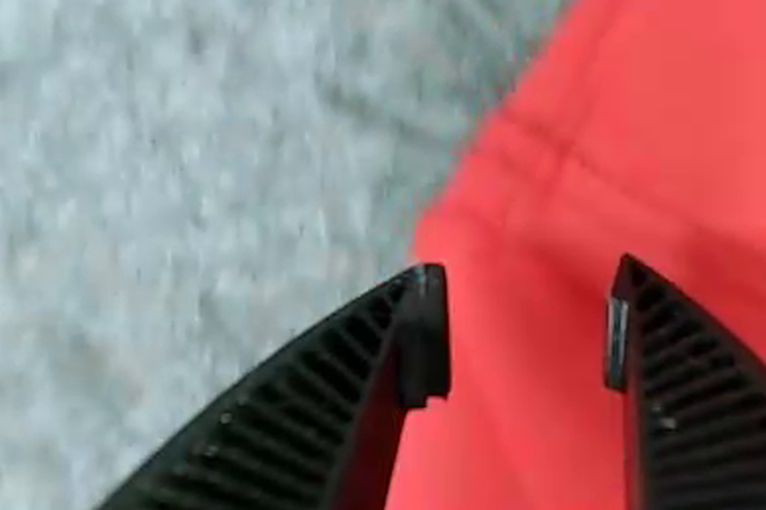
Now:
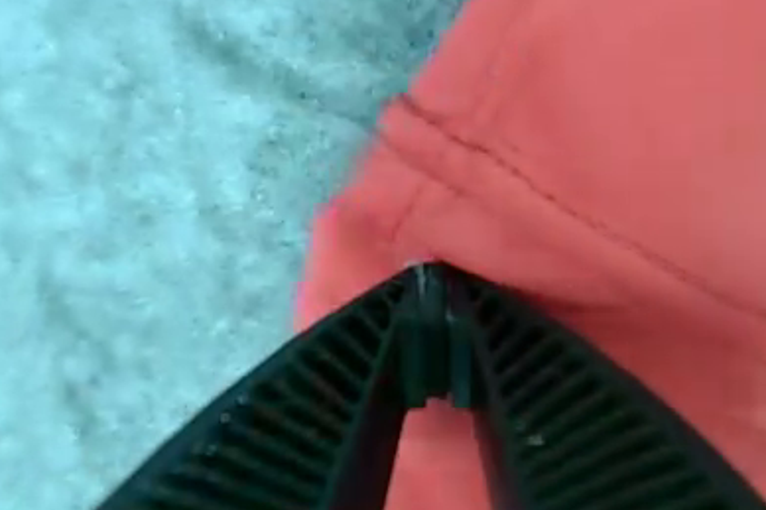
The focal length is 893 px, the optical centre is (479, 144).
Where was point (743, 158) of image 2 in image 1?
[762, 176]
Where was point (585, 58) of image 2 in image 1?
[633, 101]
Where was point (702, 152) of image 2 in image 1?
[729, 172]
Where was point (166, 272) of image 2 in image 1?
[303, 283]
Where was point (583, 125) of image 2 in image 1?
[634, 153]
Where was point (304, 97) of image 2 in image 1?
[414, 139]
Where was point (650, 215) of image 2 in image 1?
[691, 224]
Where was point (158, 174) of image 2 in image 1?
[300, 203]
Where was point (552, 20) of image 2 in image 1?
[606, 73]
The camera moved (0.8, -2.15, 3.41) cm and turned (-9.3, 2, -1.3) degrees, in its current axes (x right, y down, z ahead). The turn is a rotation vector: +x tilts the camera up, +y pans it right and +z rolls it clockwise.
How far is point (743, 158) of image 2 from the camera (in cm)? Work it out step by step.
Match in image 1: (762, 176)
Lens distortion: small
Corrected for the turn = (762, 176) rotated by (9.3, -2, 1.3) degrees = (731, 37)
Parallax in y = 37 - 158 = -121 px
Pixels from centre = 37 - 144 = -107 px
Depth = (focal length * move down - pixels from centre * move ahead) / parallax = (893 * (-2.15) - (-107) * 3.41) / (-121) = (-1919.95 - (-364.87)) / (-121) = -1555.08 / (-121) = 12.9 cm
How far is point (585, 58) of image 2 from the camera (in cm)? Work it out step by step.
Match in image 1: (633, 101)
Lens distortion: small
Corrected for the turn = (633, 101) rotated by (9.3, -2, 1.3) degrees = (607, -43)
Parallax in y = -43 - 58 = -101 px
Pixels from centre = -43 - 144 = -187 px
Depth = (focal length * move down - pixels from centre * move ahead) / parallax = (893 * (-2.15) - (-187) * 3.41) / (-101) = (-1919.95 - (-637.67)) / (-101) = -1282.28 / (-101) = 12.7 cm
